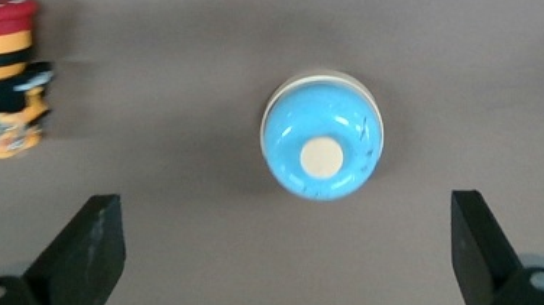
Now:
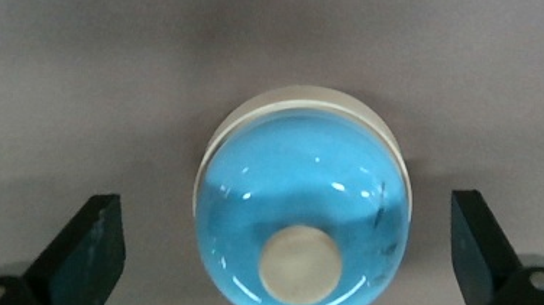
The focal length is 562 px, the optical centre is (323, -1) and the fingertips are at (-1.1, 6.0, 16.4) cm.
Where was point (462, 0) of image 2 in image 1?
[411, 20]
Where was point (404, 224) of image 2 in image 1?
[377, 141]
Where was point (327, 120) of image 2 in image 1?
[335, 86]
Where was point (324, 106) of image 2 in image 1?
[334, 79]
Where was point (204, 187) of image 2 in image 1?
[268, 122]
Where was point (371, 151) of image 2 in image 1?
[359, 102]
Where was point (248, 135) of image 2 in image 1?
[291, 95]
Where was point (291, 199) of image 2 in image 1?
[316, 125]
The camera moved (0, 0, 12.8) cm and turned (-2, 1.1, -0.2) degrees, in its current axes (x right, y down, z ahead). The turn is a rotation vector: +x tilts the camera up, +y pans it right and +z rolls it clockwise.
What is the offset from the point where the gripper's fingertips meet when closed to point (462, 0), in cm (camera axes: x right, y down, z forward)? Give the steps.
Match in image 1: (411, 20)
Lens distortion: small
With the camera's turn undone = (411, 20) rotated by (2, -1.1, 0.2) degrees = (400, 1)
Shift in x = 400 - 462 = -62 px
Pixels from centre = 400 - 323 = 77 px
Depth = (focal length * move right - pixels from centre * move ahead) / shift = (562 * 0 - 77 * 12.8) / (-62) = (0 - 985.6) / (-62) = -985.6 / (-62) = 15.9 cm
Right of the camera = (x - centre x) * depth / focal length = (462 - 323) * 15.9 / 562 = 3.9 cm
Down from the camera = (y - centre y) * depth / focal length = (0 - (-1)) * 15.9 / 562 = 0.0 cm
Offset = (right, down, depth) - fingertips = (3.9, 0.0, 15.9) - (-1.1, 6.0, 16.4) = (5.0, -6.0, -0.5) cm
Between the fingers? no
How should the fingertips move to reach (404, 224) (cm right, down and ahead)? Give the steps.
Match in image 1: (377, 141)
Lens distortion: small
With the camera's turn undone = (377, 141) rotated by (2, -1.1, 0.2) degrees = (365, 120)
Shift in y = 120 - 224 = -104 px
Pixels from centre = 120 - (-1) = 121 px
Depth = (focal length * move down - pixels from centre * move ahead) / shift = (562 * 0 - 121 * 12.8) / (-104) = (0 - 1548.8) / (-104) = -1548.8 / (-104) = 14.9 cm
Right of the camera = (x - centre x) * depth / focal length = (404 - 323) * 14.9 / 562 = 2.1 cm
Down from the camera = (y - centre y) * depth / focal length = (224 - (-1)) * 14.9 / 562 = 6.0 cm
Offset = (right, down, depth) - fingertips = (2.1, 6.0, 14.9) - (-1.1, 6.0, 16.4) = (3.2, 0.0, -1.5) cm
Between the fingers? maybe
